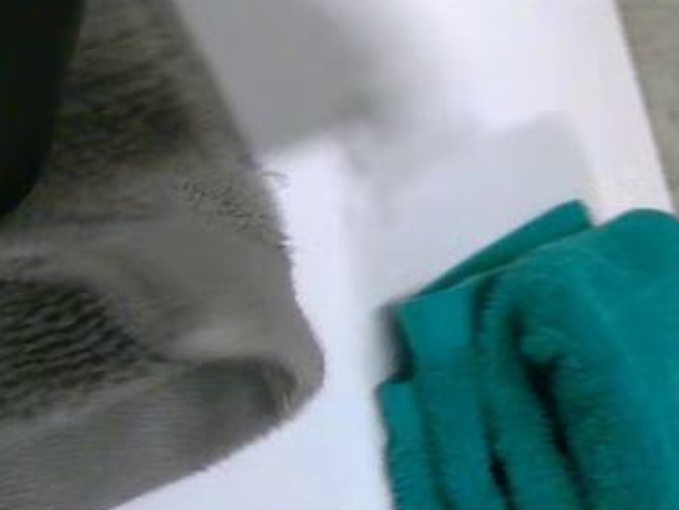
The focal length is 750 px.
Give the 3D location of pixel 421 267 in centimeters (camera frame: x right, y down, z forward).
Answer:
(2.8, 0.4, 25.2)

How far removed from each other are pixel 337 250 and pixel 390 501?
7.4cm

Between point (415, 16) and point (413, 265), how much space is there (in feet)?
0.320

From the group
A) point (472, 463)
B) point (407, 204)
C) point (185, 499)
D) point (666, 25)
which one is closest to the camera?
point (185, 499)

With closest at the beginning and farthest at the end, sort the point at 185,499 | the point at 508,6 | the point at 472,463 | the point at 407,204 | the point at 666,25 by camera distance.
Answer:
the point at 185,499
the point at 472,463
the point at 407,204
the point at 508,6
the point at 666,25

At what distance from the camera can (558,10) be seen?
412mm

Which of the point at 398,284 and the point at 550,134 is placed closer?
the point at 398,284

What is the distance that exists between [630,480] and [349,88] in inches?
5.51

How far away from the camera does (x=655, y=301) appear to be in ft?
0.798

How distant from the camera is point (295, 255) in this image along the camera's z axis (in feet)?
0.674

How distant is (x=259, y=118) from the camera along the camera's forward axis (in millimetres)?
203

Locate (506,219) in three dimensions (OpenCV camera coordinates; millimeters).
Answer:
(70, -15, 309)

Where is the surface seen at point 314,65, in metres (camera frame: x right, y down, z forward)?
(-0.007, -0.057, 0.225)

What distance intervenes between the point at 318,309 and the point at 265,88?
6.2 centimetres

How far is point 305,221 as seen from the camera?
211 mm

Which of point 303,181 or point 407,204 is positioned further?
point 407,204

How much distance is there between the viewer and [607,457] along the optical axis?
188 millimetres

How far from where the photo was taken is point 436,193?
0.882ft

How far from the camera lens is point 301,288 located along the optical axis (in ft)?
0.676

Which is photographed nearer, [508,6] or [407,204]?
[407,204]

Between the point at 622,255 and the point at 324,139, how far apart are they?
0.393 ft

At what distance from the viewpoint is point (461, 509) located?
0.683 feet

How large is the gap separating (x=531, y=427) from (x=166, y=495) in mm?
92
